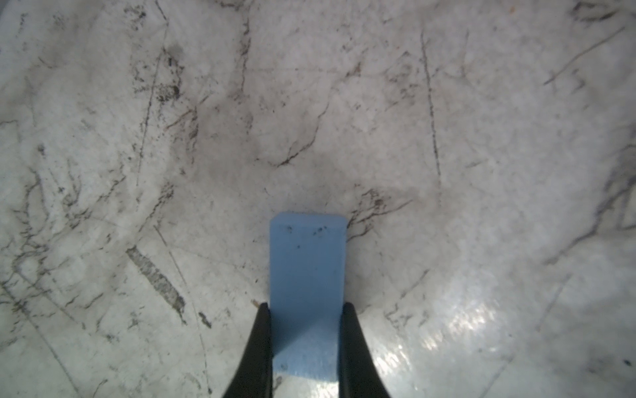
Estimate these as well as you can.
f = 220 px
| nearest pick (point (x=280, y=24), point (x=110, y=170)) | Point (x=280, y=24). |
